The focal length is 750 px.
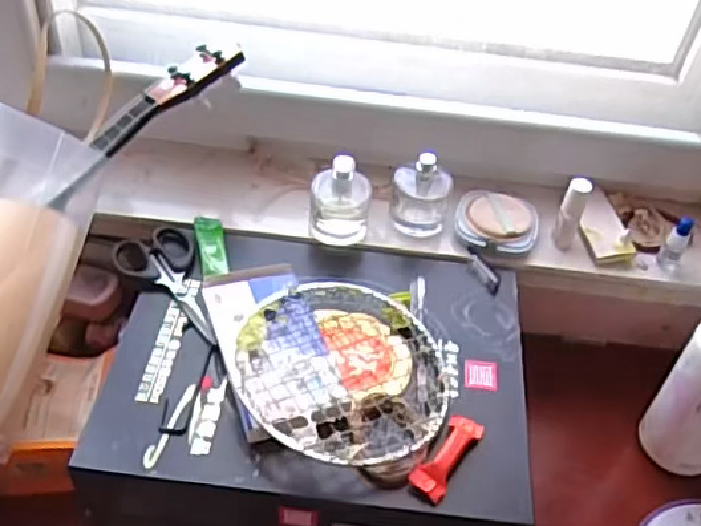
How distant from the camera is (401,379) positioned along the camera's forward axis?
55.6cm

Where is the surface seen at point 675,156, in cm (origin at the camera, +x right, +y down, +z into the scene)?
(30.8, -10.2, 71.0)

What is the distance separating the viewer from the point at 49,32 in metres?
0.670

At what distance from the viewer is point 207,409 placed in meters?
0.534

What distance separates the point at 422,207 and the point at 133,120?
0.266m

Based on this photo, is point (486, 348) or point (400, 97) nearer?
point (486, 348)

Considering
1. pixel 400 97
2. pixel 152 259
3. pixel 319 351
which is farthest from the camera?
pixel 400 97

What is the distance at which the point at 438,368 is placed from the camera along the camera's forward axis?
1.873ft

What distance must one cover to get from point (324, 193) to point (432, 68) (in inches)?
6.08

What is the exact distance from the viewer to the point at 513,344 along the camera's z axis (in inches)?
23.47

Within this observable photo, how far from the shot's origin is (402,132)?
2.374ft

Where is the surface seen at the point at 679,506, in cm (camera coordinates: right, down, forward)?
(28.3, 21.0, 64.3)

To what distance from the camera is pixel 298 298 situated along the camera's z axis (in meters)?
0.588

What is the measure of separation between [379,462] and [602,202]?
0.360 metres

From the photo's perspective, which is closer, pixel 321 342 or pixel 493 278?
pixel 321 342

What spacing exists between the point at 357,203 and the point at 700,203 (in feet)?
1.177

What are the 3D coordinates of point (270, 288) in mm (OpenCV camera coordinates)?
(-63, 20, 586)

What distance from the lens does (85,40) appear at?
74.5 centimetres

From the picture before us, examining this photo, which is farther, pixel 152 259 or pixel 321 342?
pixel 152 259

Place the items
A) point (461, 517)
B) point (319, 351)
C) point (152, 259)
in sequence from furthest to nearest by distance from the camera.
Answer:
point (152, 259) → point (319, 351) → point (461, 517)

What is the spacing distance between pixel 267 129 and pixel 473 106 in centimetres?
19.8

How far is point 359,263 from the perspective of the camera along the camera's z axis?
2.291 ft

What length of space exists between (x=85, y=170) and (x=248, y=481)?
0.281 m
